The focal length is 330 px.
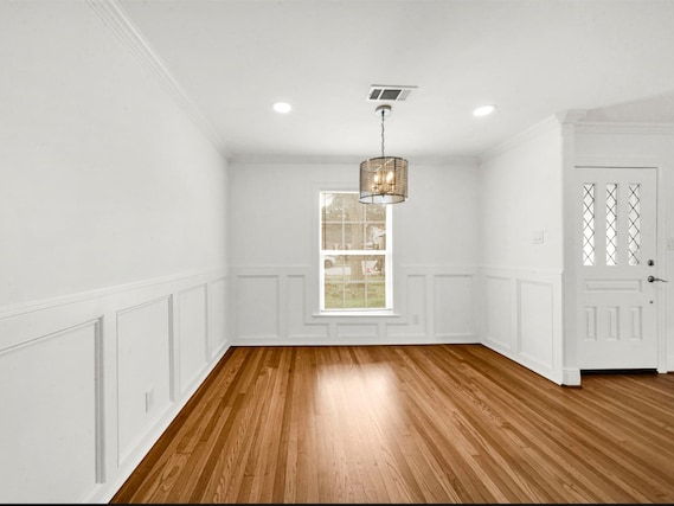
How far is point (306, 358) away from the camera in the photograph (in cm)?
377

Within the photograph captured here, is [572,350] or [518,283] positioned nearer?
[572,350]

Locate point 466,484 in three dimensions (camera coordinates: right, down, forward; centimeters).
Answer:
(65, 117, 173)

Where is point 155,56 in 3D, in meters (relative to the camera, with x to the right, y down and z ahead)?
(-1.09, -1.18, 1.96)

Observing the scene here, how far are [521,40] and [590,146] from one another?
2.05 m

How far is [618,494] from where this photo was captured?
1701mm

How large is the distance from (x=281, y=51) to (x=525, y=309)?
339 centimetres

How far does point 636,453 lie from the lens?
2.05 metres

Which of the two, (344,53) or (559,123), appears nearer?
(344,53)

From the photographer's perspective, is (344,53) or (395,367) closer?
(344,53)

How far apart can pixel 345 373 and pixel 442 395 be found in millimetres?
922

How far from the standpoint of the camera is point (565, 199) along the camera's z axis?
3167 mm

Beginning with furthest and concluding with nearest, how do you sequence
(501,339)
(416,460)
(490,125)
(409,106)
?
(501,339) > (490,125) > (409,106) > (416,460)

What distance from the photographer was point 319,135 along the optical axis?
11.4 feet

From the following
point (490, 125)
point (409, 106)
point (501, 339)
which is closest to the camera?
point (409, 106)

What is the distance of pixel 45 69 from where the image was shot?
122cm

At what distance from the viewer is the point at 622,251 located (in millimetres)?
3442

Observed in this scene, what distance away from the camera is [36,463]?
1.14 meters

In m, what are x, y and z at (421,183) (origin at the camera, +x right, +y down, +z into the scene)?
(1.09, -0.92, 4.46)

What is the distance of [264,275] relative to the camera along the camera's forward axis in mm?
4251

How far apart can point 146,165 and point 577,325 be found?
3875 millimetres

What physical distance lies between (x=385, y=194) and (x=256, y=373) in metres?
2.11

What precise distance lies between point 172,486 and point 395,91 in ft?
9.32
